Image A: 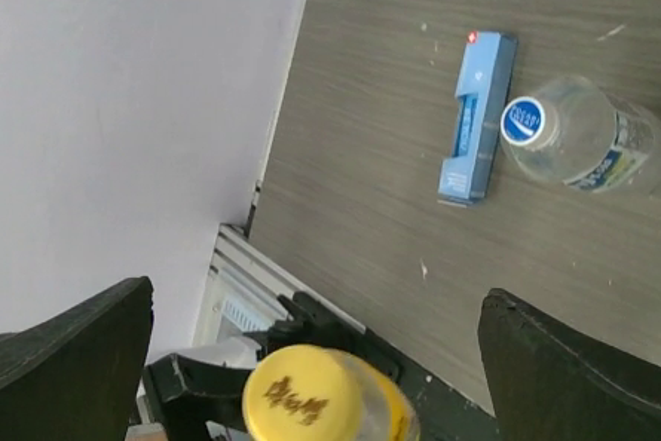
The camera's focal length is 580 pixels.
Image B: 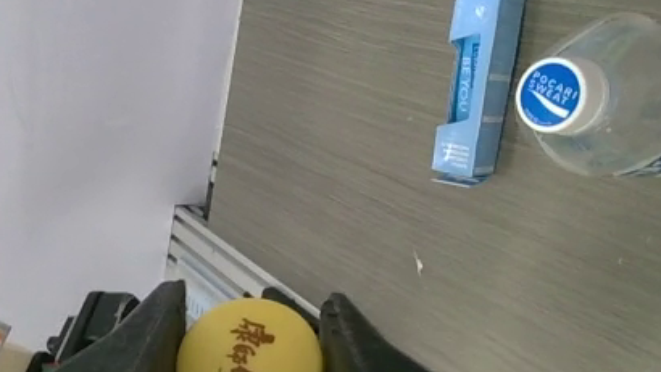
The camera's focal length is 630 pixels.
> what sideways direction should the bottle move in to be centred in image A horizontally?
left
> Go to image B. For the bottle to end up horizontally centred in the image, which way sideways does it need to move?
left
